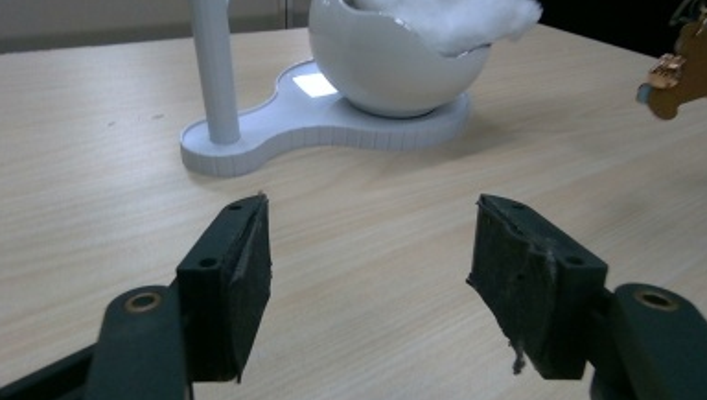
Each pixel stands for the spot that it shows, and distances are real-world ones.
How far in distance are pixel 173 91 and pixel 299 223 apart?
208 millimetres

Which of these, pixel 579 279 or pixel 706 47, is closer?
pixel 579 279

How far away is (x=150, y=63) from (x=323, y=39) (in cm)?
22.3

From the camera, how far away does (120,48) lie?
41.7 centimetres

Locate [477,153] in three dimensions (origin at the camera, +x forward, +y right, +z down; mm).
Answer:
(294, 91, -34)

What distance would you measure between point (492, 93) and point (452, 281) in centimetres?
26.5

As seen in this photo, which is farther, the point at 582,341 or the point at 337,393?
the point at 337,393

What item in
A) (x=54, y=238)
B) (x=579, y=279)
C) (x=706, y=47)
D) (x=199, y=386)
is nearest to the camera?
(x=579, y=279)

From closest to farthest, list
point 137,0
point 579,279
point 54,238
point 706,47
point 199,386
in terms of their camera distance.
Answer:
point 579,279
point 199,386
point 54,238
point 706,47
point 137,0

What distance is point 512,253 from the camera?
85 mm

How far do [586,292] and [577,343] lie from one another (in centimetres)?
1.0

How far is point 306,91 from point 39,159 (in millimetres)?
190

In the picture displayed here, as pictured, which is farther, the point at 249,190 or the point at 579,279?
the point at 249,190

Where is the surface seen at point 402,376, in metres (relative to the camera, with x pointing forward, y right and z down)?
(0.151, 0.018, 0.066)

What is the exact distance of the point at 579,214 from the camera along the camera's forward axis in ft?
0.803

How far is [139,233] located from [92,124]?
0.138m

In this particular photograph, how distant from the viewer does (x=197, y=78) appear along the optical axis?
367mm

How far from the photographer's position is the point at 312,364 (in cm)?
15.2

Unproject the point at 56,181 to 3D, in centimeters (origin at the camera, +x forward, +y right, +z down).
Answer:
(22.7, -17.4, -1.1)

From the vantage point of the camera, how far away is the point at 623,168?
11.63 inches

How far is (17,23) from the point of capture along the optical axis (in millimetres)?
1160

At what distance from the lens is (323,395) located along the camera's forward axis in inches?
5.60

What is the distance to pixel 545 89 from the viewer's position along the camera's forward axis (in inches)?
16.36
